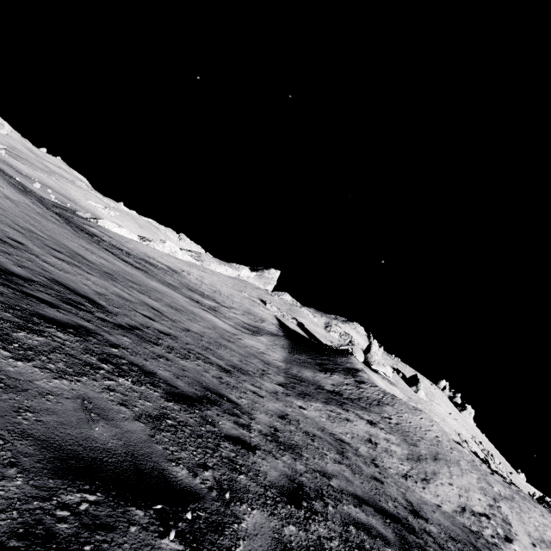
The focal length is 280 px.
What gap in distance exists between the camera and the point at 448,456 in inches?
557

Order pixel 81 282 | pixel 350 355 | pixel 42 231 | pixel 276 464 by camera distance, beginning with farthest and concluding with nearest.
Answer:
1. pixel 350 355
2. pixel 42 231
3. pixel 81 282
4. pixel 276 464

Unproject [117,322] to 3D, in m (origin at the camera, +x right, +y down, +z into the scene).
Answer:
(-3.66, 1.09, 6.39)

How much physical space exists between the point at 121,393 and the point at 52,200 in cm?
4362

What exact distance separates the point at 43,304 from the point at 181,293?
15912 mm

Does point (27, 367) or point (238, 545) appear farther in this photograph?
point (27, 367)

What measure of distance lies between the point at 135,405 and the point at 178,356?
12.1ft

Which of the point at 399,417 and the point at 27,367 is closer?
the point at 27,367

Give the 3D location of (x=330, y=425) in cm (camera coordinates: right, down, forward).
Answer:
(204, 562, 1030)

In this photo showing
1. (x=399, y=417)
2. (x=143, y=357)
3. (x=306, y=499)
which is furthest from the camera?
(x=399, y=417)

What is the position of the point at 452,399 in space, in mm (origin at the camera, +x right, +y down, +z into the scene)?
(42384, 29803, 66000)

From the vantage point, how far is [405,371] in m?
56.1

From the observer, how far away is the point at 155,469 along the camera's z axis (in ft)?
7.88

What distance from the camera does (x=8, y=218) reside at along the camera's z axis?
29.9 ft

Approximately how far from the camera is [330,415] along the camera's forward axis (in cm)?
1117

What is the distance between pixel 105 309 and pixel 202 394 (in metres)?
3.41

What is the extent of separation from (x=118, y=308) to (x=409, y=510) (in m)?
9.15

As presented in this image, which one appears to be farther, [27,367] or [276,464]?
[276,464]

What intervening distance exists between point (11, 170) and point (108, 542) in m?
109

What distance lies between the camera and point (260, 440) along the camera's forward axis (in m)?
4.97

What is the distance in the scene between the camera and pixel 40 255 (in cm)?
755

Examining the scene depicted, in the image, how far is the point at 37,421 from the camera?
2.07 meters

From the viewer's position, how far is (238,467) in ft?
11.3
